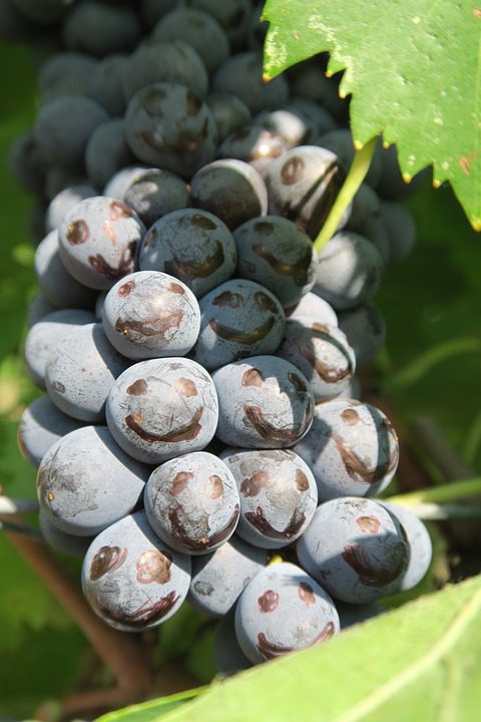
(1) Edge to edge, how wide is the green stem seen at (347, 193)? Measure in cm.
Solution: 0.3 cm
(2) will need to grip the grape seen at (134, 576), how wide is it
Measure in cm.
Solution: 2.0 cm
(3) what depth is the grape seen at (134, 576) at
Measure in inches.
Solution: 9.2 in
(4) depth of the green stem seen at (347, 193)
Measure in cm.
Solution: 25.7 cm
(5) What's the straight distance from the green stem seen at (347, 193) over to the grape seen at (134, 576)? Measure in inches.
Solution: 3.4 in
